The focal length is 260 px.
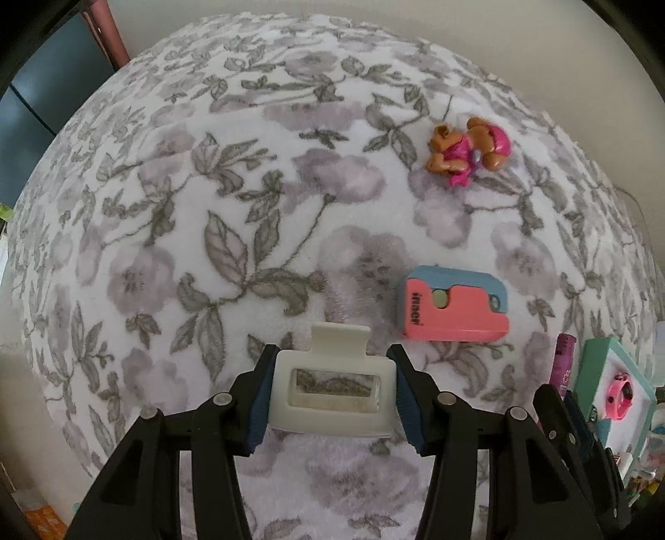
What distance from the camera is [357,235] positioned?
0.158m

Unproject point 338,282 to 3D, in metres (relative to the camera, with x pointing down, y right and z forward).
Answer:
(-0.002, 0.004, 0.151)

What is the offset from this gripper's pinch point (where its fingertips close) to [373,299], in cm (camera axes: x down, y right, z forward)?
(-2.6, 2.5, 1.9)

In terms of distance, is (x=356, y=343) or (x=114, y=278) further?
(x=114, y=278)

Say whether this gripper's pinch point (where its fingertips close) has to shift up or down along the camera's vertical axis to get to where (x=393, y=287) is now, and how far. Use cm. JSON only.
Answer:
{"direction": "up", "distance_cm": 3.4}

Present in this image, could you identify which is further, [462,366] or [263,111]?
[263,111]

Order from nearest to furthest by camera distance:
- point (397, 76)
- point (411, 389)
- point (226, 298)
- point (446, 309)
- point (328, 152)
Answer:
point (411, 389), point (446, 309), point (226, 298), point (328, 152), point (397, 76)

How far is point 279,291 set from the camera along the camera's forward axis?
150 millimetres

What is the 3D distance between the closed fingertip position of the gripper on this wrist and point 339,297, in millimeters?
34

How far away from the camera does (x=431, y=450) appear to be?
0.198ft

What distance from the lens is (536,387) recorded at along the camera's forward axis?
0.135m

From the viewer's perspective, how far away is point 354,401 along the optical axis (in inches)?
3.82

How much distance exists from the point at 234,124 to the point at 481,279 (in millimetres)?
220

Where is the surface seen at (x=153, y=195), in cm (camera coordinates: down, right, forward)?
(-7.5, -14.7, 16.4)

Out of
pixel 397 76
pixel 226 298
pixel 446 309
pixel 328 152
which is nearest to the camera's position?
pixel 446 309

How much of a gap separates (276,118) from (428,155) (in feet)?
0.410

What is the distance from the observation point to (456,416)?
0.206 ft

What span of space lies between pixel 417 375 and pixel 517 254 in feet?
0.466

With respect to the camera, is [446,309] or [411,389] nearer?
[411,389]

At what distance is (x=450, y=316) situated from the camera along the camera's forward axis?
127 millimetres

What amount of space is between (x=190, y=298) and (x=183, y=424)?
10.2 cm

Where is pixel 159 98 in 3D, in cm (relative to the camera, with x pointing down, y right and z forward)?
(-23.6, -21.7, 20.1)

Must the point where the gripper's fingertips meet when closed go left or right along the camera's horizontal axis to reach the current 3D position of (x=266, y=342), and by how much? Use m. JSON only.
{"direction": "left", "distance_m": 0.038}

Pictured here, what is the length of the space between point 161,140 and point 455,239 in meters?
0.267

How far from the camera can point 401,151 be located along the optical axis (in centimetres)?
17.3

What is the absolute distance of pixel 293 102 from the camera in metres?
0.187

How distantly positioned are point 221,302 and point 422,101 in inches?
9.74
